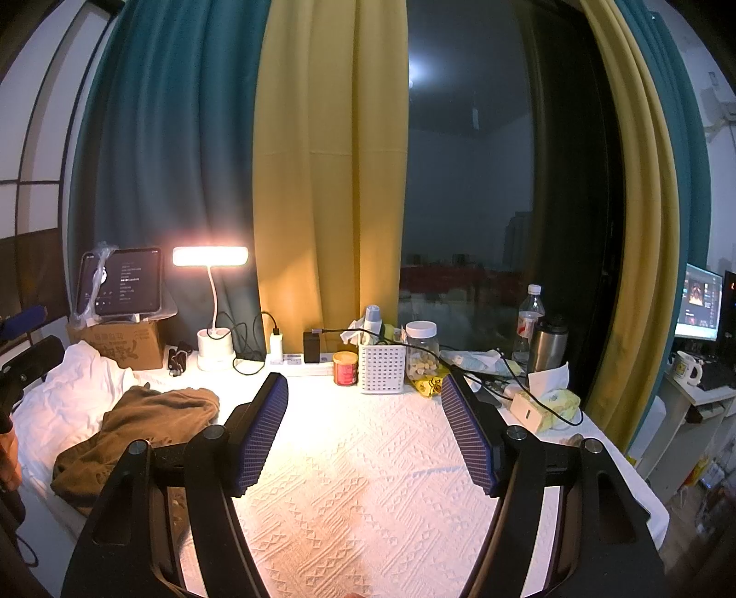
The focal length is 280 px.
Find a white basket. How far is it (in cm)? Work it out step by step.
Location: (379, 362)
Endpoints: (357, 368), (404, 370)
Span in the image = sqrt((404 - 357)**2 + (370 - 368)**2) = 47 px
Actual span ~ 9.5 cm
Depth = focal length * actual span / span in the image = 280 * 9.5 / 47 = 56.6 cm
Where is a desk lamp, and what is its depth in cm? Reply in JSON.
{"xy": [215, 356], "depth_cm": 64.0}
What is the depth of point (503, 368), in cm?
55.8
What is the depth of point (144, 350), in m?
0.524
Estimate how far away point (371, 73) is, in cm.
44.4
